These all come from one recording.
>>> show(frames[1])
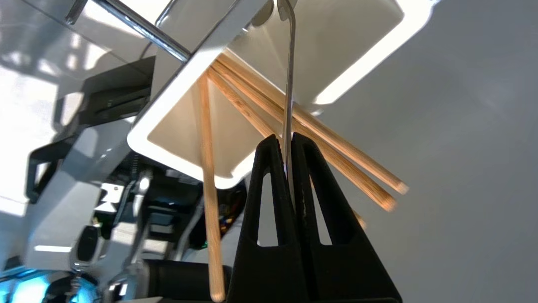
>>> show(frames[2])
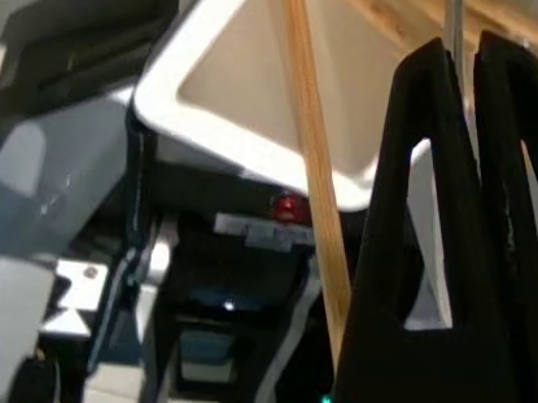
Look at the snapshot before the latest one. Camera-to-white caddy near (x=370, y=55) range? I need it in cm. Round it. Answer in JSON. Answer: {"estimate_cm": 17}
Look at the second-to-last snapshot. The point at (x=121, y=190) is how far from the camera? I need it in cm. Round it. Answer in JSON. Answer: {"estimate_cm": 72}
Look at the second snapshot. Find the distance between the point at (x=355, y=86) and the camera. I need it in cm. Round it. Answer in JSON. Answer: {"estimate_cm": 25}
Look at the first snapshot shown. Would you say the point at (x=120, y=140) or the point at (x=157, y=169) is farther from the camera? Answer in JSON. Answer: {"estimate": "point at (x=157, y=169)"}
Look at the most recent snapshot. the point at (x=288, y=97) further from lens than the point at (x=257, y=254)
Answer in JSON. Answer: {"estimate": false}
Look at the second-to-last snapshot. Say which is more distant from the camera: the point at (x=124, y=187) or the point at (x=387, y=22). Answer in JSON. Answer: {"estimate": "point at (x=124, y=187)"}
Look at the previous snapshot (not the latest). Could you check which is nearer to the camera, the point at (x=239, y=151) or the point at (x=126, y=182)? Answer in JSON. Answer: {"estimate": "point at (x=239, y=151)"}
